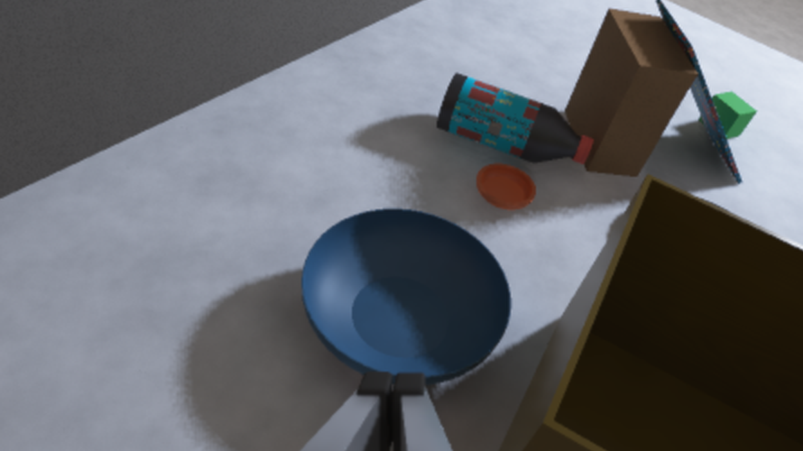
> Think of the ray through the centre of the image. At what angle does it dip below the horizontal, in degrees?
45
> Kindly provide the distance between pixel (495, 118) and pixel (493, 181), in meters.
0.068
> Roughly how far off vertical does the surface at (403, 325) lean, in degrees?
90
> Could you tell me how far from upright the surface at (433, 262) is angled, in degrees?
59
